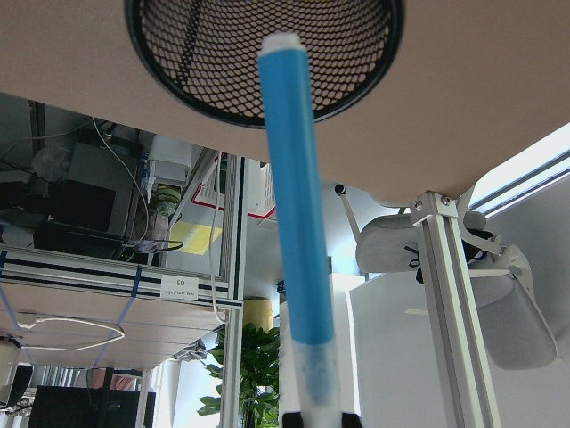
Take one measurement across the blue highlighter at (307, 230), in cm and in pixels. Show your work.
Real size ≈ 1.2 cm
Edge pixels: (279, 233), (323, 229)
Size in pixels = √((323 − 279)² + (233 − 229)²) = 44 px
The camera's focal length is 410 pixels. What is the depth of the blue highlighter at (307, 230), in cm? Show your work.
Depth = focal length × real size / size in pixels = 410 × 1.2 / 44 = 11.2 cm
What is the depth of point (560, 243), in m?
1.556
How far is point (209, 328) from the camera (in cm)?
112.4
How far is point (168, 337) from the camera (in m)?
1.240
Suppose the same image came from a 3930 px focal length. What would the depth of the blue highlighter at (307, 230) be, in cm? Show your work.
Depth = focal length × real size / size in pixels = 3930 × 1.2 / 44 = 107.2 cm
